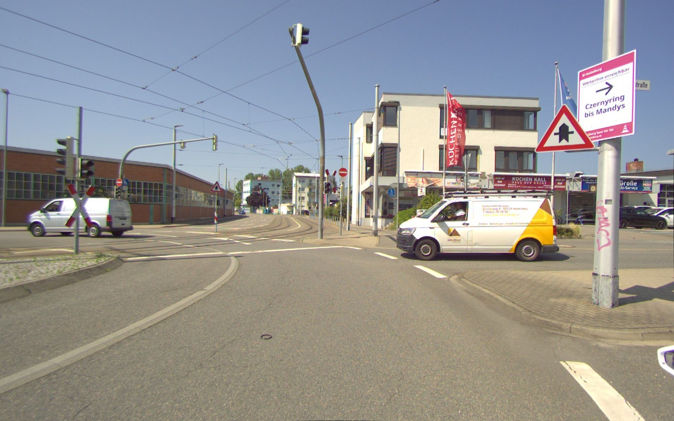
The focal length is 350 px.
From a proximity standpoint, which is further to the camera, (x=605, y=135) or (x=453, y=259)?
(x=453, y=259)

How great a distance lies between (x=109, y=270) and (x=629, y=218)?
96.5 feet

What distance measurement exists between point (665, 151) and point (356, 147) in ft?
153

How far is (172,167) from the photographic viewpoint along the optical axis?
3586 cm

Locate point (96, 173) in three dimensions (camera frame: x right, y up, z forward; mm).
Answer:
(-21390, 3379, 30430)

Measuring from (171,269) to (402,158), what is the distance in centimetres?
2531

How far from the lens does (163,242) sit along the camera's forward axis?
14.6 metres

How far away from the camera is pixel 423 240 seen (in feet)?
35.4

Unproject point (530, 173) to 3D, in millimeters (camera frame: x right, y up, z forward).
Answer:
(15581, 3087, 28174)

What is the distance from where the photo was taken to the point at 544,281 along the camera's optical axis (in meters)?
7.01

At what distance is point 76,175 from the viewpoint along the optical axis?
2938 centimetres

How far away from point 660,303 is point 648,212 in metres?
23.7

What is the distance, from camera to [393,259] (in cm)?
1038

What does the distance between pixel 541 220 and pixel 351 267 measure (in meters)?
6.13

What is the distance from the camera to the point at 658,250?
12095 mm

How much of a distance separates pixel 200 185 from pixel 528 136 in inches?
1652

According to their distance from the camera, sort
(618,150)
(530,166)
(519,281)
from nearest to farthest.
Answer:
(618,150) → (519,281) → (530,166)

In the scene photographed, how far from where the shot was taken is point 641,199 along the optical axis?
31.2 metres

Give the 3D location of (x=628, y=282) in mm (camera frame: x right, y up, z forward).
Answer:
(6007, -1392, 7196)

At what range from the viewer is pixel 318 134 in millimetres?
18043

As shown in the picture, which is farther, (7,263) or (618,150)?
(7,263)

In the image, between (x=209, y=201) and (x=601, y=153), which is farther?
(x=209, y=201)

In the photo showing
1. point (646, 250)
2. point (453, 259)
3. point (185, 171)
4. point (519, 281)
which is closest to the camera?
point (519, 281)
